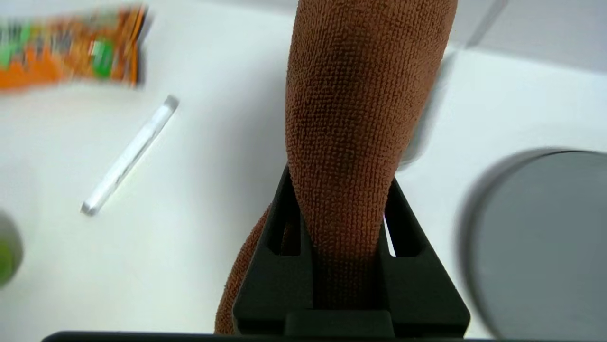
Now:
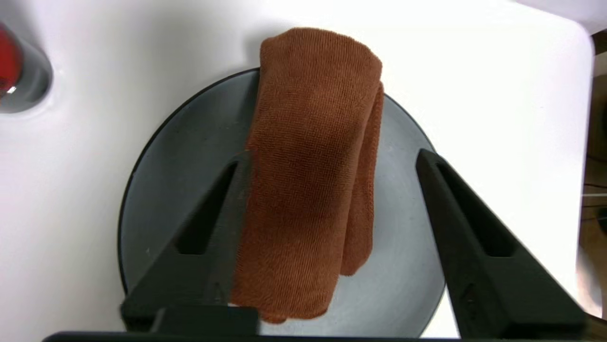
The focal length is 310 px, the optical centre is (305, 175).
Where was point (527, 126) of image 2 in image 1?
out of view
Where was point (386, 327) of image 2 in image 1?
out of view
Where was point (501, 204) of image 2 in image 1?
out of view
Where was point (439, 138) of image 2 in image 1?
out of view
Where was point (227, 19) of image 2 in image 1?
[486, 126]
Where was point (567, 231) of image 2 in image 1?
out of view
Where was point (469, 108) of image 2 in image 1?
out of view
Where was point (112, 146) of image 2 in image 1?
[423, 203]
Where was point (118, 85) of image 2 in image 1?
[424, 167]
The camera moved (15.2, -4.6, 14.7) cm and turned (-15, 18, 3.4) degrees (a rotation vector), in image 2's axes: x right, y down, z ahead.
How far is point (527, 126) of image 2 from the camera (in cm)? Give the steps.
Same point in image 1: out of view, so can't triangulate
Estimated depth ≈ 29.8 cm
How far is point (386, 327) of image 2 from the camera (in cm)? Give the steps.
Same point in image 1: out of view, so can't triangulate
Estimated depth ≈ 23.0 cm
